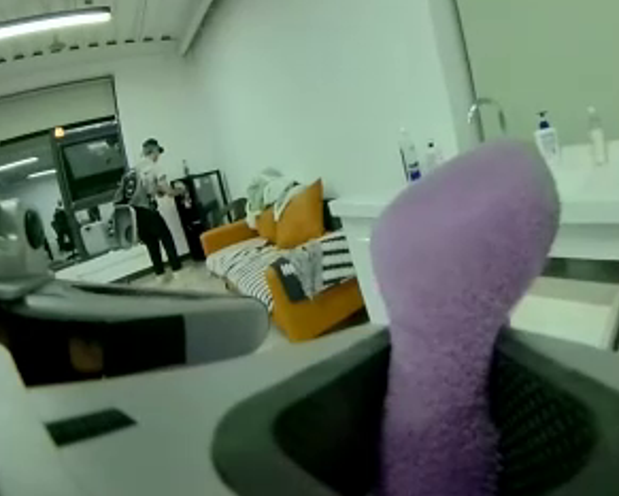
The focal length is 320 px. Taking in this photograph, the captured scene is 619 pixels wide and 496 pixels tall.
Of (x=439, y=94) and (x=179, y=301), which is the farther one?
(x=439, y=94)

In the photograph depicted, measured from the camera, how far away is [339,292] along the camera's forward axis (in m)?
1.560

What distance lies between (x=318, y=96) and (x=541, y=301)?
162.6 centimetres

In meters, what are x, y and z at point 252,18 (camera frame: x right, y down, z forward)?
(-0.580, -1.704, 2.223)

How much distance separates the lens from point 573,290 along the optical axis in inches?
21.46

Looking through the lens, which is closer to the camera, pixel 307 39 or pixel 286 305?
pixel 286 305

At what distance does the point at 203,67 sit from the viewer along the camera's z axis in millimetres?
3631

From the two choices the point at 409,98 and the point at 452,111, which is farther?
the point at 409,98

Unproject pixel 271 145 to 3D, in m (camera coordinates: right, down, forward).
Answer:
(-0.328, -0.779, 2.564)

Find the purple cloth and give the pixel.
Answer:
(454, 339)

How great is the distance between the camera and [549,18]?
2.300 feet

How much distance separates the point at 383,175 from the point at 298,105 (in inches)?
33.27

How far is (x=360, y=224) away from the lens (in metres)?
1.065

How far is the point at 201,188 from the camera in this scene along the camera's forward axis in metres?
4.057

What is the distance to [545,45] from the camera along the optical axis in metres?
0.763

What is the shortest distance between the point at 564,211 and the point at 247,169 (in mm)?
3040

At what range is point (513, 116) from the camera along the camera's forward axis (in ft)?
3.265

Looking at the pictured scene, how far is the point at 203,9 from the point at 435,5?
286.3cm
